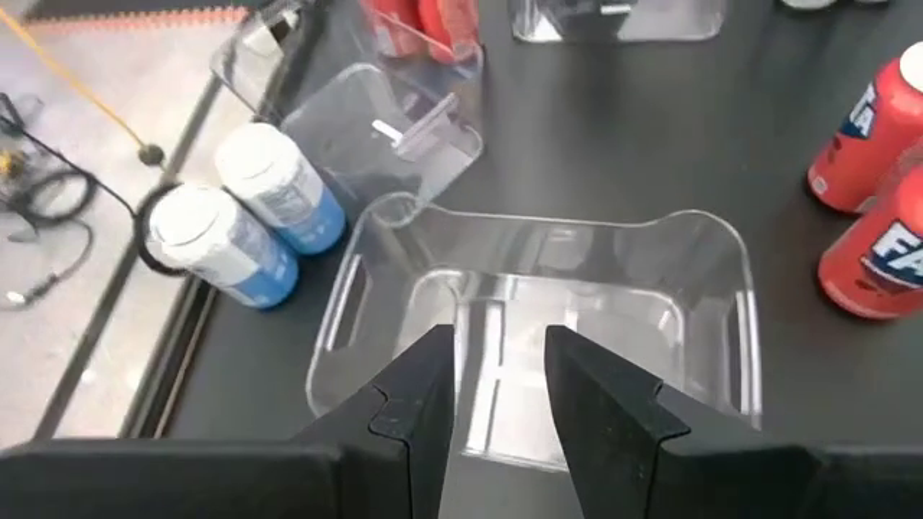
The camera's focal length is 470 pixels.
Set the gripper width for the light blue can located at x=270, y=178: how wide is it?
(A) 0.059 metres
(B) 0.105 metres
A
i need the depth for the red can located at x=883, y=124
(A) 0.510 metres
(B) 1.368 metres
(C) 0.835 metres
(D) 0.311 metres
D
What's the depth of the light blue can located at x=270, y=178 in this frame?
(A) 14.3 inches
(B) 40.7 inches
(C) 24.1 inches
A
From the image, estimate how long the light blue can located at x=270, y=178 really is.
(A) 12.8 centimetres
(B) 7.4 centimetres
A
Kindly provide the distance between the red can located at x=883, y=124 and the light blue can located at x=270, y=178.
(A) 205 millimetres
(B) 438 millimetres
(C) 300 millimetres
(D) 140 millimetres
B
